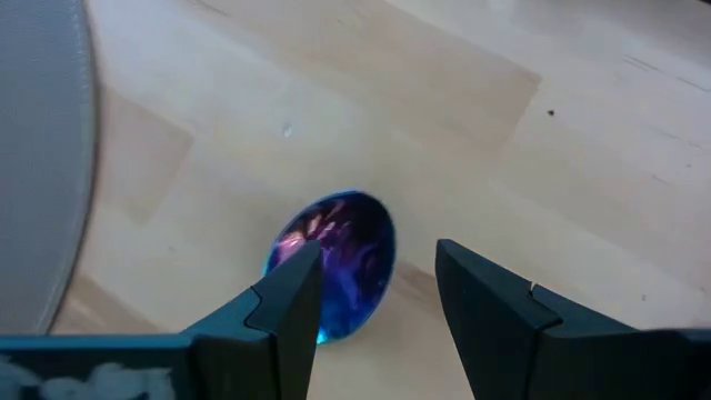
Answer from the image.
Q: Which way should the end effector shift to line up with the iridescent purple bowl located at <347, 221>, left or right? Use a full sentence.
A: To reach the iridescent purple bowl located at <347, 221>, the hand has to go left.
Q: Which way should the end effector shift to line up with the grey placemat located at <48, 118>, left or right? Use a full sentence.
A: To reach the grey placemat located at <48, 118>, the hand has to go left.
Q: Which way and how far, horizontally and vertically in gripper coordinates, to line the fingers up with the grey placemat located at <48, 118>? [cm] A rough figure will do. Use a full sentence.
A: The sideways and vertical offset from the gripper's axis to the grey placemat located at <48, 118> is 15 cm to the left and 3 cm up.
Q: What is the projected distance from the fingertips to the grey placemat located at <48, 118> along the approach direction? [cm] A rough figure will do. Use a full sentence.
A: The approach-axis offset between the TCP and the grey placemat located at <48, 118> is 6 cm.
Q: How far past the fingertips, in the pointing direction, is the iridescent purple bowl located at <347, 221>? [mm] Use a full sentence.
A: The forward distance from the fingertips along the tool axis to the iridescent purple bowl located at <347, 221> is 20 mm.
